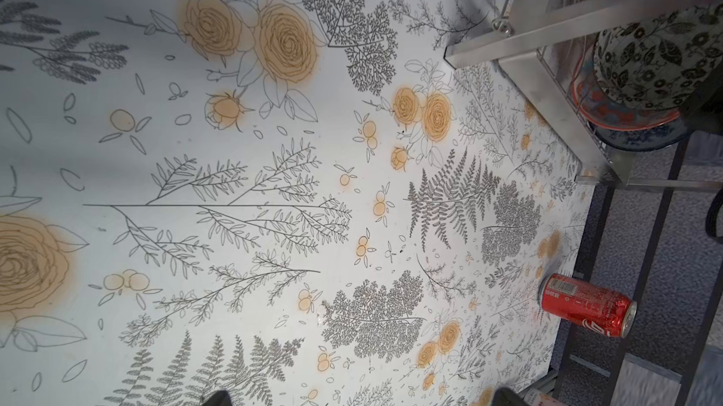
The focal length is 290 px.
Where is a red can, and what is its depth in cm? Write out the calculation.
Pixel: (586, 303)
Opposite edges: (578, 325), (593, 285)
Size in the image = √((593 - 578)² + (325 - 285)²) = 43 px
True size ≈ 6.3 cm
Depth = focal length × true size / size in the image = 290 × 6.3 / 43 = 42.5 cm
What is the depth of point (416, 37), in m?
0.238
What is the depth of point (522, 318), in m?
0.485
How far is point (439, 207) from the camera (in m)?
0.300
